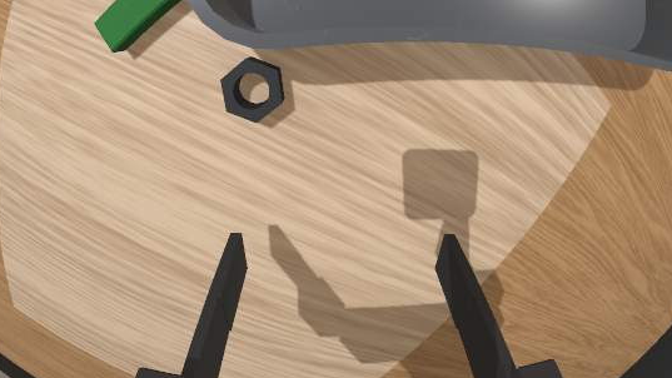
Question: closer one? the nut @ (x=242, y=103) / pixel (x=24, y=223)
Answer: the nut @ (x=242, y=103)

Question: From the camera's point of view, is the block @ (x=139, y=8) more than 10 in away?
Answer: no

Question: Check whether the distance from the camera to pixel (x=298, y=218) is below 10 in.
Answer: yes

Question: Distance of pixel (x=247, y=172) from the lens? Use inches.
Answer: 6.5 in

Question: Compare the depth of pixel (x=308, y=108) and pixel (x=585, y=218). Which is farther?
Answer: pixel (x=585, y=218)

